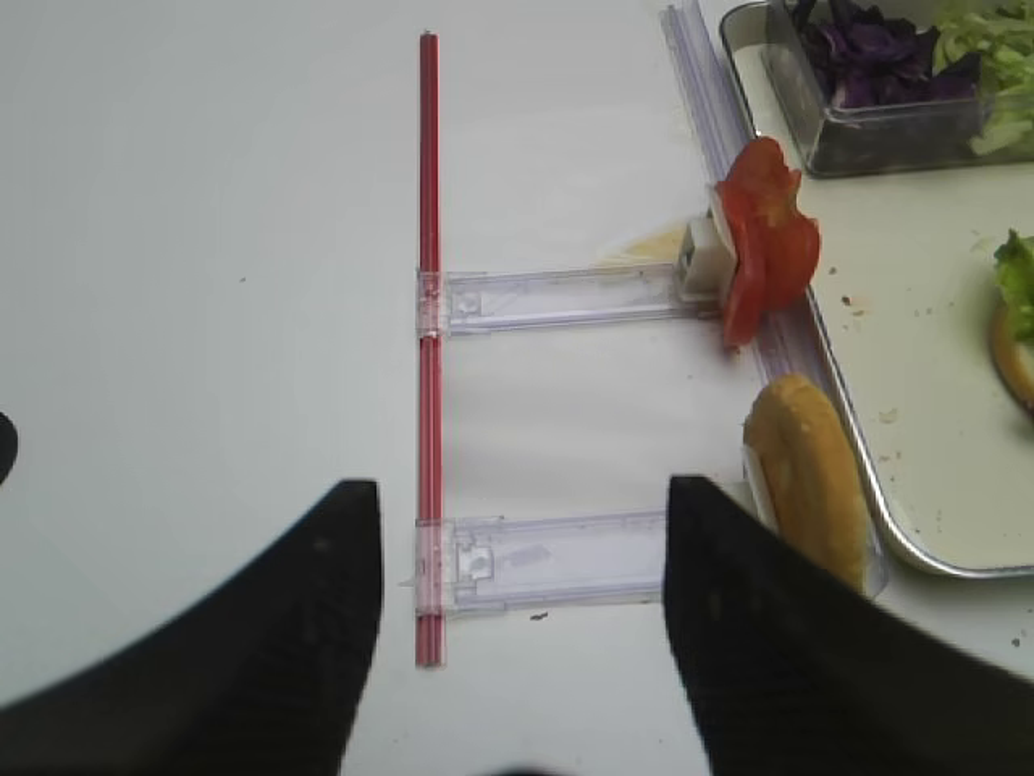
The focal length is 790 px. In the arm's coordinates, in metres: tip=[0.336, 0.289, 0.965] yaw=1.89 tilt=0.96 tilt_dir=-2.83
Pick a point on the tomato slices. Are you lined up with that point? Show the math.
Tomato slices: at (763, 243)
Spot straight below the gripper: (513, 739)
Error right in the picture ~ 0.115 m
Error up in the picture ~ 0.197 m
Picture right, in the arm's axes = (cos(yaw), sin(yaw)) = (cos(1.89), sin(1.89)) = (-0.314, 0.949)
Picture up, in the arm's axes = (-sin(yaw), cos(yaw)) = (-0.949, -0.314)
Move = error right * picture right + error up * picture up = 0.115 * (-0.314, 0.949) + 0.197 * (-0.949, -0.314) = (-0.223, 0.047) m
New position = tip + move = (0.336, 0.289) + (-0.223, 0.047) = (0.113, 0.336) m
Length of the move = sqrt((-0.223)**2 + 0.047**2) = 0.228 m
Lined up (within 0.02 m)? 0.228 >= 0.02, so no
